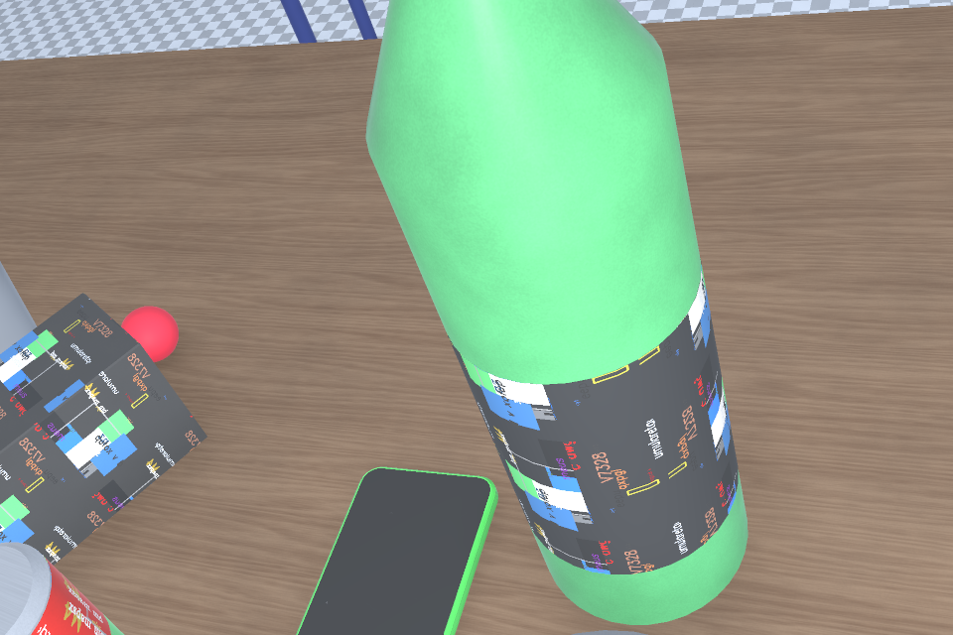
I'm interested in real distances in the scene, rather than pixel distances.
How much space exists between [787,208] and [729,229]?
0.033 meters

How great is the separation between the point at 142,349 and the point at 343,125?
0.273 metres

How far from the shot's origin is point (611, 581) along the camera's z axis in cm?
42.9

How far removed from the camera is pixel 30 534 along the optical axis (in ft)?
1.771

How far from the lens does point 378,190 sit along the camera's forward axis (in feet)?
2.288

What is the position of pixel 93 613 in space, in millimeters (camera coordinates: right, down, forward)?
(-138, 107, 402)

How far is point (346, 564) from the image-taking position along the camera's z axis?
500mm

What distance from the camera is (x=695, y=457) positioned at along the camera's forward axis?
1.275ft

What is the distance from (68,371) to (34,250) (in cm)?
25.3

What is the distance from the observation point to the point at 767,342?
1.743ft

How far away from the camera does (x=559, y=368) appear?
1.107 ft

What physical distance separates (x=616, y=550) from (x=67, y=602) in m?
0.195

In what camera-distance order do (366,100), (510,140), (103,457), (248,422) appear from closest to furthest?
1. (510,140)
2. (103,457)
3. (248,422)
4. (366,100)

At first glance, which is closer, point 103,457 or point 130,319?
point 103,457

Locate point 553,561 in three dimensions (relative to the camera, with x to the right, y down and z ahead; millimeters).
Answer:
(31, 97, 445)

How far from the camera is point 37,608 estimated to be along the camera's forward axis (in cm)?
36.9

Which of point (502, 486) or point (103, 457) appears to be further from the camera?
point (103, 457)
